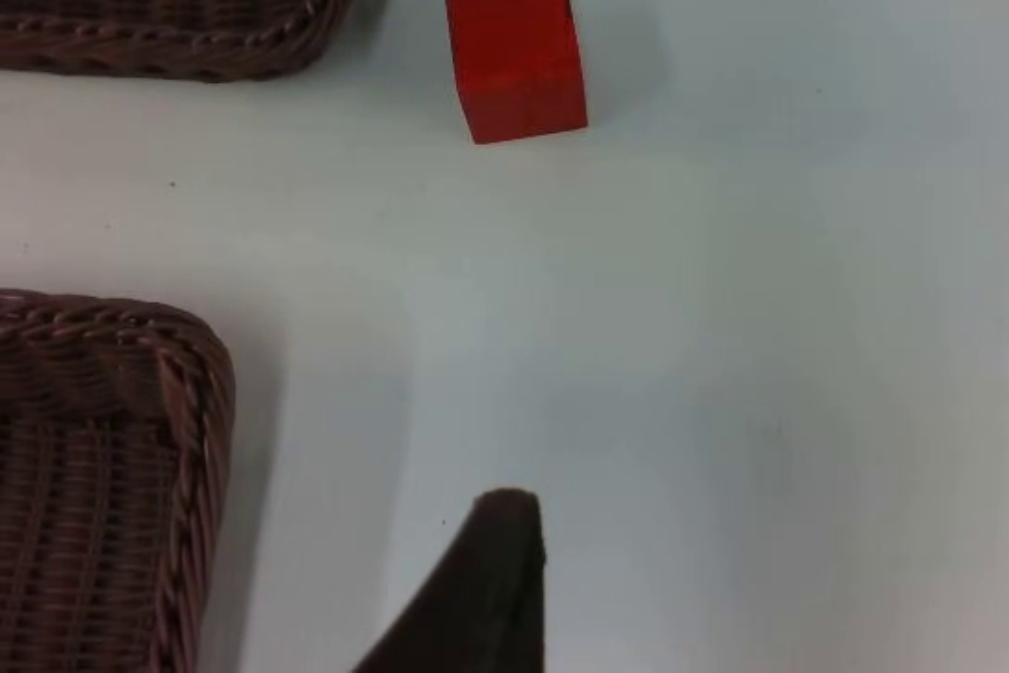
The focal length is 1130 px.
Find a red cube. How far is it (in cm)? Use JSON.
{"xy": [516, 54], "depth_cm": 43.9}
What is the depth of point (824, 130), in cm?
47.5
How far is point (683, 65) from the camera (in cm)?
49.0
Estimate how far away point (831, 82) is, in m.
0.483
